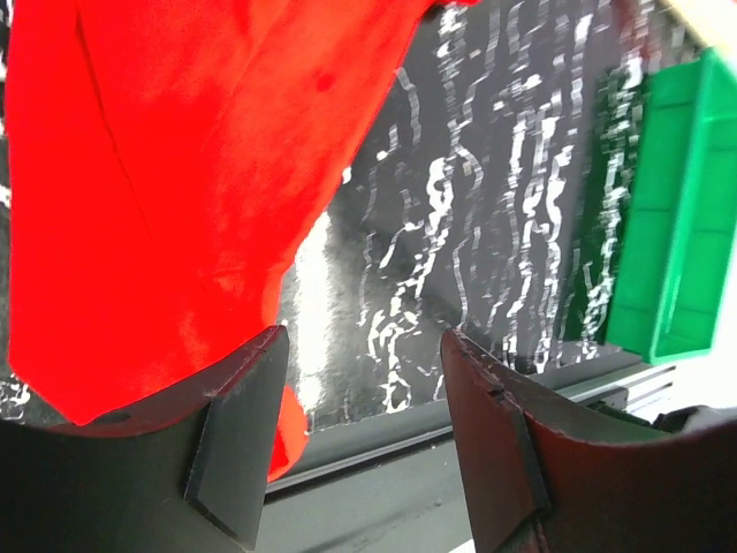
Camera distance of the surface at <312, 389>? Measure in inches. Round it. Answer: 12 inches
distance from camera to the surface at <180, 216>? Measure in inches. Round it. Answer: 9 inches
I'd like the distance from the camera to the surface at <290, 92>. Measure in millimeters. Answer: 247 millimeters
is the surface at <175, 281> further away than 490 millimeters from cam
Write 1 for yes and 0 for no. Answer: 0
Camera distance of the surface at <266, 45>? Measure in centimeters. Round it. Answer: 23 centimeters
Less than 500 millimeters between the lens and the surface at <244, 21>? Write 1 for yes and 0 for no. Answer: 1
